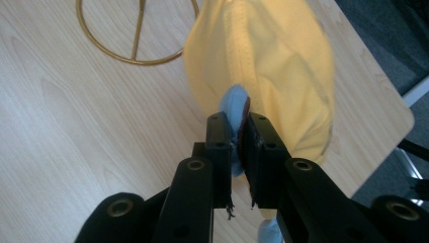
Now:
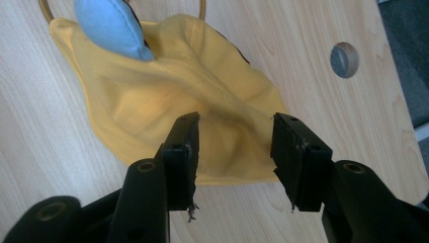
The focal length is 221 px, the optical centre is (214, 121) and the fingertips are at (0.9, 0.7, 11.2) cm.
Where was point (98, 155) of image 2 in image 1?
[143, 131]
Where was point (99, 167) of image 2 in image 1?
[145, 140]
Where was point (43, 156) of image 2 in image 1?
[101, 138]
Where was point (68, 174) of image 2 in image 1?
[123, 149]
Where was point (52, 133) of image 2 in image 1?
[106, 120]
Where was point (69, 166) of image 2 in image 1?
[122, 142]
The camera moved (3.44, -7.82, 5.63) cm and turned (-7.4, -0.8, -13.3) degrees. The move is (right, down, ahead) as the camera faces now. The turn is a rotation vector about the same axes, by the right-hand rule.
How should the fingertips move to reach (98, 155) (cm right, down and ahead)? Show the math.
In image 1: (143, 131)
Lens distortion: small
Corrected for the turn = (143, 131) rotated by (7.4, 0.8, 13.3) degrees = (149, 86)
Parallax in y = 86 - 155 = -69 px
Pixels from centre = 86 - 121 = -35 px
Depth = (focal length · move down - pixels from centre · move ahead) / parallax = (221 · (-7.82) - (-35) · 5.63) / (-69) = (-1728.22 - (-197.05)) / (-69) = -1531.17 / (-69) = 22.2 cm
Right of the camera = (x - centre x) · depth / focal length = (98 - 214) · 22.2 / 221 = -11.7 cm
Down from the camera = (y - centre y) · depth / focal length = (155 - 121) · 22.2 / 221 = 3.4 cm
Offset = (right, down, depth) - fingertips = (-11.7, 3.4, 22.2) - (0.9, 0.7, 11.2) = (-12.6, 2.7, 11.0) cm
Between the fingers? no
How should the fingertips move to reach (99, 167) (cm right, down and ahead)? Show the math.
In image 1: (145, 140)
Lens distortion: small
Corrected for the turn = (145, 140) rotated by (7.4, 0.8, 13.3) degrees = (149, 96)
Parallax in y = 96 - 167 = -71 px
Pixels from centre = 96 - 121 = -25 px
Depth = (focal length · move down - pixels from centre · move ahead) / parallax = (221 · (-7.82) - (-25) · 5.63) / (-71) = (-1728.22 - (-140.75)) / (-71) = -1587.47 / (-71) = 22.4 cm
Right of the camera = (x - centre x) · depth / focal length = (99 - 214) · 22.4 / 221 = -11.7 cm
Down from the camera = (y - centre y) · depth / focal length = (167 - 121) · 22.4 / 221 = 4.7 cm
Offset = (right, down, depth) - fingertips = (-11.7, 4.7, 22.4) - (0.9, 0.7, 11.2) = (-12.6, 4.0, 11.2) cm
Between the fingers? no
